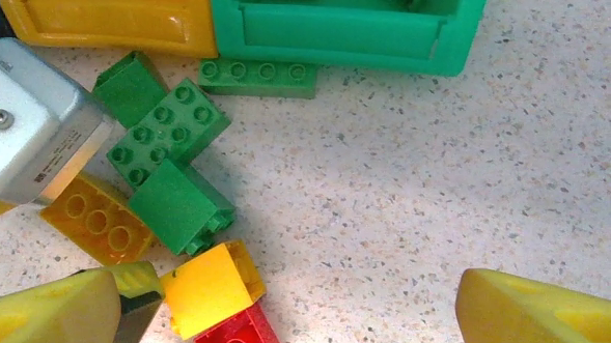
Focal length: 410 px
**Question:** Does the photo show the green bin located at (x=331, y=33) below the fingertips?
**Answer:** No.

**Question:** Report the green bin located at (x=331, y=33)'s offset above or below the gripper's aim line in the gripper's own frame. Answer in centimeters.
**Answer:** 3 centimeters up.

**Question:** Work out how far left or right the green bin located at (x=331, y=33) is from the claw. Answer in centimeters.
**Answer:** 2 centimeters right.

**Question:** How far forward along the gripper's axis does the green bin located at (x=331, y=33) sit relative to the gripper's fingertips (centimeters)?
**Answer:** 13 centimeters.

